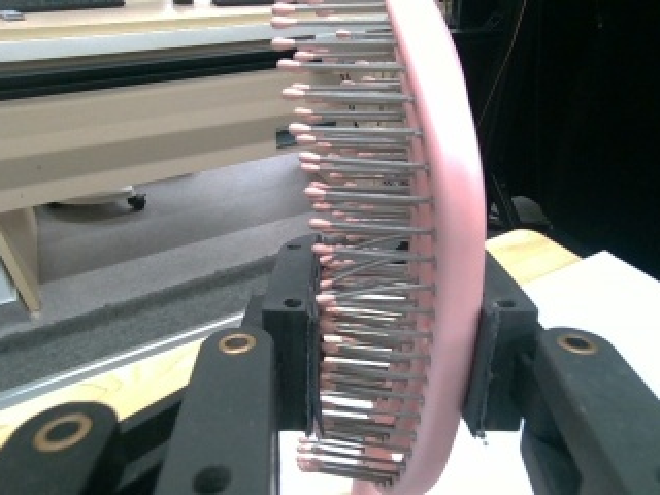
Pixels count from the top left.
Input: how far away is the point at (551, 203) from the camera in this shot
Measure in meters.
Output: approx. 1.54 meters
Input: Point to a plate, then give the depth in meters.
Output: not found
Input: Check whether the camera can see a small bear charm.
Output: no
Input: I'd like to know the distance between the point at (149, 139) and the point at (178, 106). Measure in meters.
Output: approx. 0.12 meters
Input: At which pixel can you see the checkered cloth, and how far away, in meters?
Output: no checkered cloth visible
